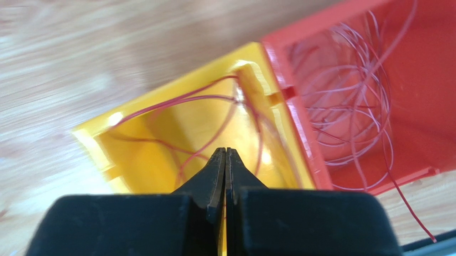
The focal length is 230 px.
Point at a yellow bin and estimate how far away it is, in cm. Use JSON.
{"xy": [138, 149], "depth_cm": 17.3}
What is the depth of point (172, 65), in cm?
20.1
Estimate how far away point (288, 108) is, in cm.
13.7
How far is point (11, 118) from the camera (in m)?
0.204
